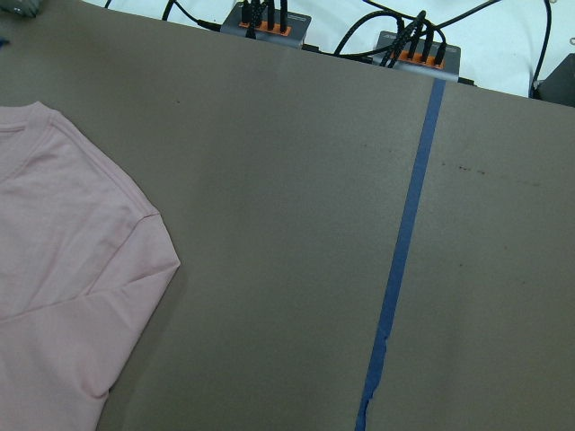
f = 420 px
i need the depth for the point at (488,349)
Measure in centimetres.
About 30.0 cm.

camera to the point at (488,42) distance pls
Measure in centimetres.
About 48.1 cm.

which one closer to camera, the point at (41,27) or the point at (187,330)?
The point at (187,330).

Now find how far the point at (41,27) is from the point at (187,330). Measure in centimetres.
About 31.8 cm.

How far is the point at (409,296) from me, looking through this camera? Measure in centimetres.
About 31.2 cm.

